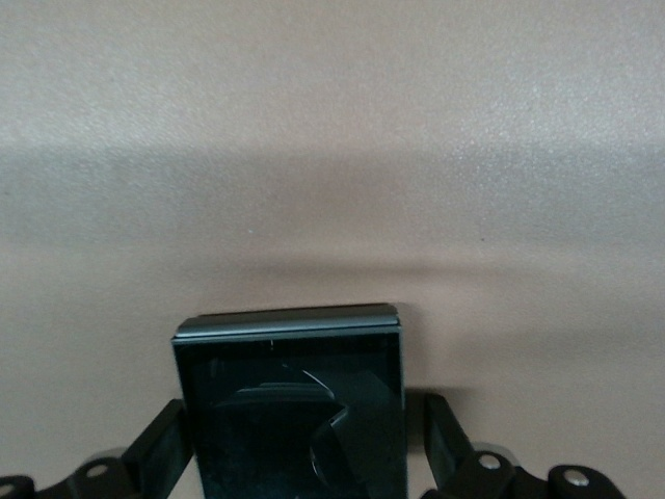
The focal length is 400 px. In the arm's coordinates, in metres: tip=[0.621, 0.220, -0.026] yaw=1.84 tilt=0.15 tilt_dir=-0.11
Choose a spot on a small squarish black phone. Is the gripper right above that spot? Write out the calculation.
Small squarish black phone: at (291, 411)
Where the gripper would land: (310, 406)
Gap right in the picture ≈ -0.002 m
Gap up in the picture ≈ 0.020 m
Picture right, in the arm's axes = (cos(yaw), sin(yaw)) = (cos(1.84), sin(1.84)) = (-0.266, 0.964)
Picture up, in the arm's axes = (-sin(yaw), cos(yaw)) = (-0.964, -0.266)
Move = gap right × picture right + gap up × picture up = -0.002 × (-0.266, 0.964) + 0.020 × (-0.964, -0.266) = (-0.019, -0.007) m
Goal = tip + move = (0.621, 0.220) + (-0.019, -0.007) = (0.602, 0.213) m
Distance to move = √((-0.019)² + (-0.007)²) = 0.02025 m
Lined up (within 0.02 m)? 0.02025 ≥ 0.02, so no
